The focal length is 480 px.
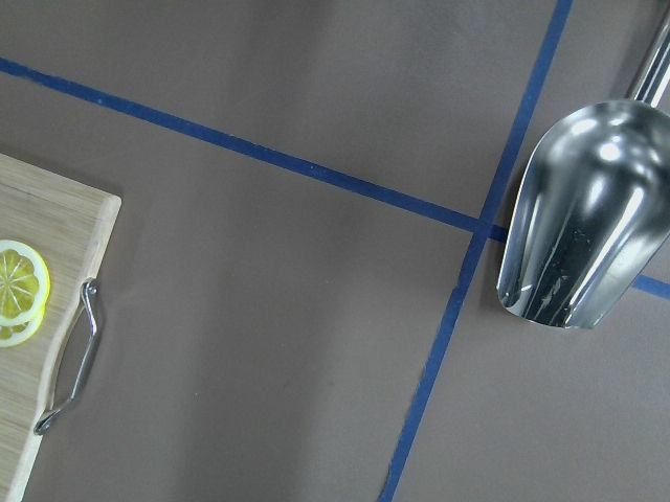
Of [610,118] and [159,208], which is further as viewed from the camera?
[159,208]

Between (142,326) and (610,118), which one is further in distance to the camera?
(142,326)

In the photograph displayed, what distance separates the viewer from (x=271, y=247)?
0.343 meters

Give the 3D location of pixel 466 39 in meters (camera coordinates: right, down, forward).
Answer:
(0.089, -0.144, 0.332)

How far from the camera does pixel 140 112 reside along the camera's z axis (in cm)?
34.8

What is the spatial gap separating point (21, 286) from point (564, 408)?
0.382 m

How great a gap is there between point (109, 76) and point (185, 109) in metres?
0.062

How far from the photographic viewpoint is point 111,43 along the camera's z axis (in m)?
0.348

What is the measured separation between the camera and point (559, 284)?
30.8 centimetres

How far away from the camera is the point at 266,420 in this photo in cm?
34.5

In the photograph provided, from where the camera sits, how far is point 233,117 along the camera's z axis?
0.343 meters

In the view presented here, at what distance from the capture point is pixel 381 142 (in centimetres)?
33.7

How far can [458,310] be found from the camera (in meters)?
0.335

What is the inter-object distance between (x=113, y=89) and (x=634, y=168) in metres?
0.352

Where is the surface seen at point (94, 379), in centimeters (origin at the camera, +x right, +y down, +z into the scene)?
(-17.6, 9.5, 35.2)

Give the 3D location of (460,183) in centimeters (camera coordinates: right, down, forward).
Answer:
(8.5, -4.5, 33.3)

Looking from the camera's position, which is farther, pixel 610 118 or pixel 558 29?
pixel 558 29

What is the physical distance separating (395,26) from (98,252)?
26.1 cm

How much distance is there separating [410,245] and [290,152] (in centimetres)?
10.7

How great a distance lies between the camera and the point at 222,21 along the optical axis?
34.3cm

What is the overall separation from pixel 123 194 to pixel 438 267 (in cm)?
23.1
